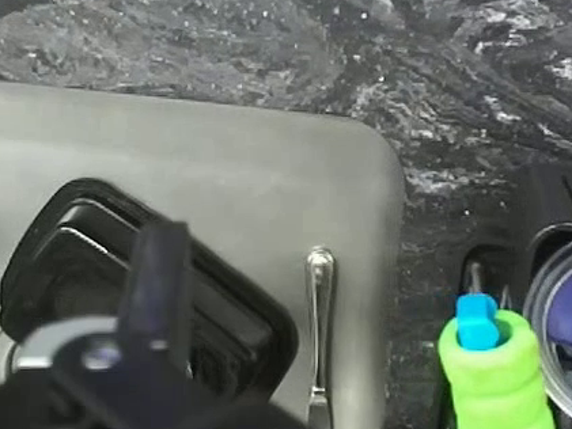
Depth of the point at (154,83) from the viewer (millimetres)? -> 581 millimetres.
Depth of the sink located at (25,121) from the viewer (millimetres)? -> 745 millimetres.
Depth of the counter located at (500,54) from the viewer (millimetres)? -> 547 millimetres.
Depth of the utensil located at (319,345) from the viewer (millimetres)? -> 766 millimetres.
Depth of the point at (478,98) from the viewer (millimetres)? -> 557 millimetres.
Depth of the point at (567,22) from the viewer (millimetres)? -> 536 millimetres.
